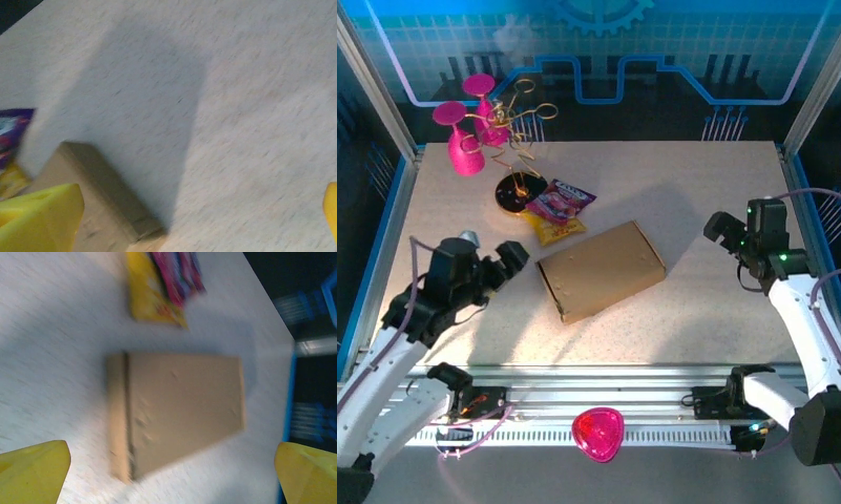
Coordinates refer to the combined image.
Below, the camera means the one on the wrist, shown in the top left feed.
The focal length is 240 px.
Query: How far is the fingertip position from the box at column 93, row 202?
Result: 22.1 cm
